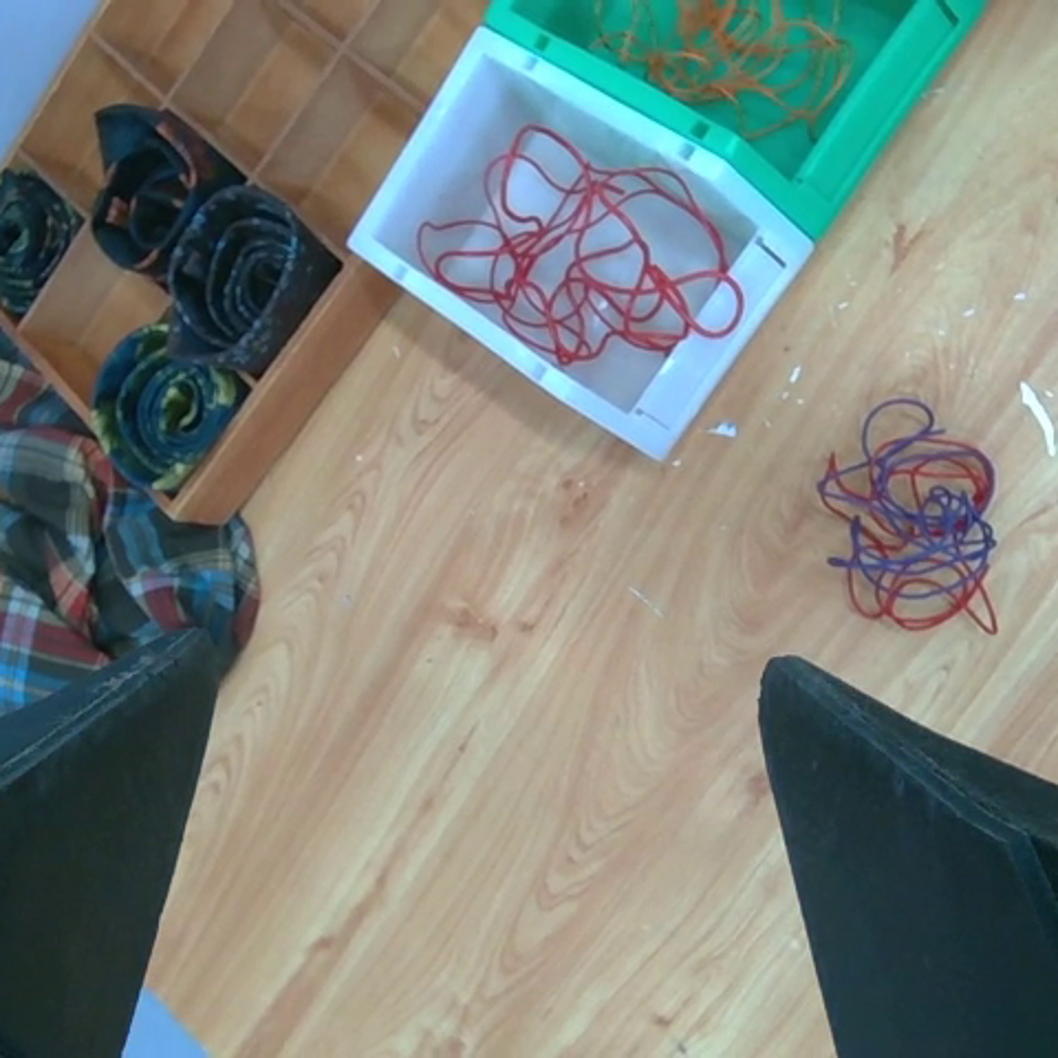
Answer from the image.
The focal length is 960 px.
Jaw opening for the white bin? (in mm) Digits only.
119
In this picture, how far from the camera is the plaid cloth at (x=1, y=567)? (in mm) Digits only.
588
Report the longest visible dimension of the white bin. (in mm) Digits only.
185
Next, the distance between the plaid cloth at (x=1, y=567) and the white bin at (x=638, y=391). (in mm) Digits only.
404
